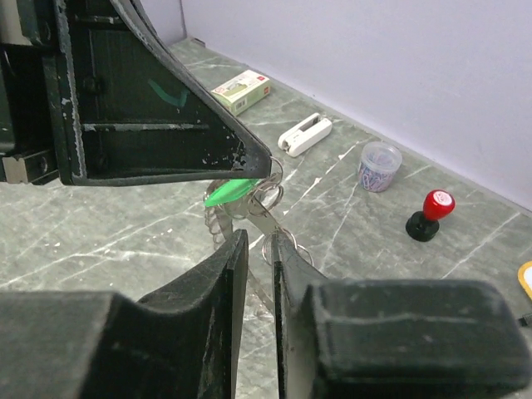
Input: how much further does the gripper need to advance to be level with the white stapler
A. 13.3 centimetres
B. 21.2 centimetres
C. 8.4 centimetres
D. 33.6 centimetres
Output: D
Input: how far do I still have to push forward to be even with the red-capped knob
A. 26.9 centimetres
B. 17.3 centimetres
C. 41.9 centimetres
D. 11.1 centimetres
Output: B
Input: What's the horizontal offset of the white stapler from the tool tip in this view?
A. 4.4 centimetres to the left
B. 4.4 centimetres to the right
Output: B
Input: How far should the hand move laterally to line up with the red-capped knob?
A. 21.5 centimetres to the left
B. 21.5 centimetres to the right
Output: B
